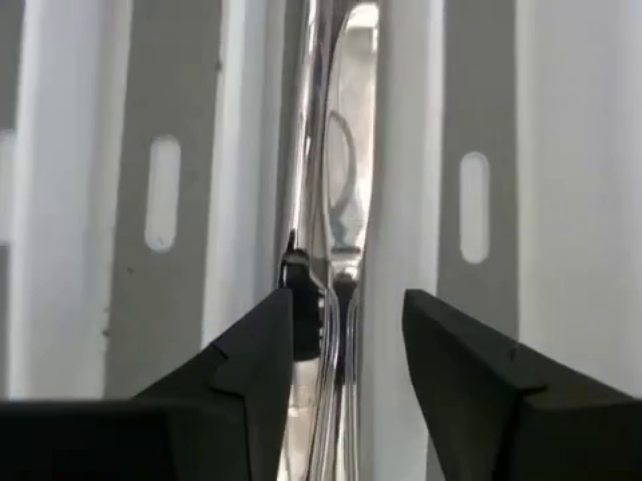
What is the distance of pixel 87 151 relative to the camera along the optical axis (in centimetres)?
16.2

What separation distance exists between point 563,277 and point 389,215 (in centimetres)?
7.0

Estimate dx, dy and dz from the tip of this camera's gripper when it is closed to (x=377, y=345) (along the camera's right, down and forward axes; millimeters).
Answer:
(13, 20, 49)

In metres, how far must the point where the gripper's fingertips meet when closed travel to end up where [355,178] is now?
0.067

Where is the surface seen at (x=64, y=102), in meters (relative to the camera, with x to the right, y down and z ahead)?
(-0.098, -0.053, 0.162)

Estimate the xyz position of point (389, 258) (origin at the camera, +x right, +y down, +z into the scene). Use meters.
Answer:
(0.025, 0.007, 0.161)

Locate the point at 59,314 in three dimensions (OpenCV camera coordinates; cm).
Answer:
(-9.7, 2.7, 15.7)

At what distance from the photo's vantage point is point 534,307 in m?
0.165

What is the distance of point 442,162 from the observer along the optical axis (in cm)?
16.9

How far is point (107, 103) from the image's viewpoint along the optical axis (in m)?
0.164

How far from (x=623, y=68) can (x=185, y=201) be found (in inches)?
7.07

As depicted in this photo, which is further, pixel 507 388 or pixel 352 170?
pixel 352 170

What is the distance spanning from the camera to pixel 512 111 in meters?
0.172

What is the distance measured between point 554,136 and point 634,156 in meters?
0.031

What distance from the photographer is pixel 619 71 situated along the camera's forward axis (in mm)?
174

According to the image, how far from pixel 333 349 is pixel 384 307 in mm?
24

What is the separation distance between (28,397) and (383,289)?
134 mm

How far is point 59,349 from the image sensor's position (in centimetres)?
15.5

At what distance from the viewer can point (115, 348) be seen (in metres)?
0.157

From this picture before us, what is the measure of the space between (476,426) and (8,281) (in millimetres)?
166

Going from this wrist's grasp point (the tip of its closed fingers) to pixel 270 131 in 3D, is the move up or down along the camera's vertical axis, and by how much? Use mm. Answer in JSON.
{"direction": "up", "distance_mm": 59}

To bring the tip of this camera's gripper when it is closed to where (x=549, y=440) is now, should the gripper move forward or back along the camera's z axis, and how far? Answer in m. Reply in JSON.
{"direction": "back", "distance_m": 0.056}

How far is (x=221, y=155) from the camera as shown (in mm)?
164

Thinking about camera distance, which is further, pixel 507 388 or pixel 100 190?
pixel 100 190
